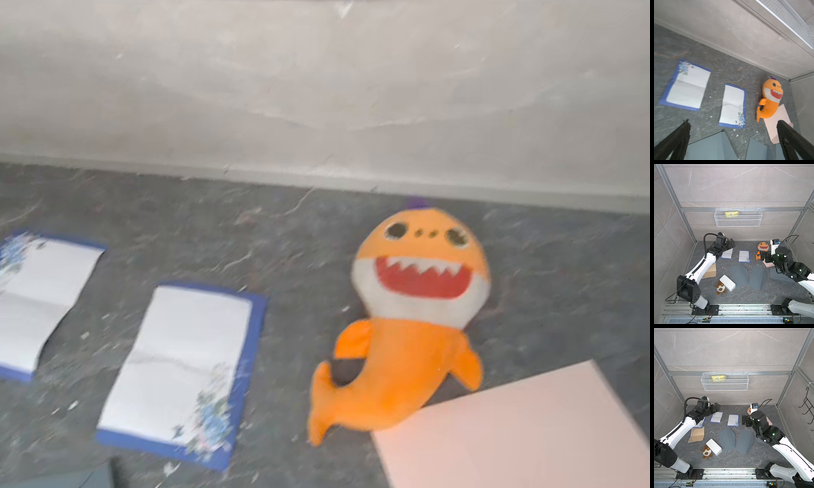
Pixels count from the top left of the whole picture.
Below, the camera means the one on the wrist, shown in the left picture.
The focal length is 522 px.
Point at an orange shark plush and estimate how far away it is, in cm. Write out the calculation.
Location: (417, 322)
Endpoints: (392, 425), (411, 209)
Span in pixels = √((411 - 392)² + (425 - 209)²) = 217 px
True span ≈ 18.5 cm
Depth = focal length · true span / span in pixels = 522 · 18.5 / 217 = 44.5 cm
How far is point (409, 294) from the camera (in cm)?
45.4
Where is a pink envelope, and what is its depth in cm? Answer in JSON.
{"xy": [523, 458], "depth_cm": 44.0}
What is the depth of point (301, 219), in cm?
61.8
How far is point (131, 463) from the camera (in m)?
0.455
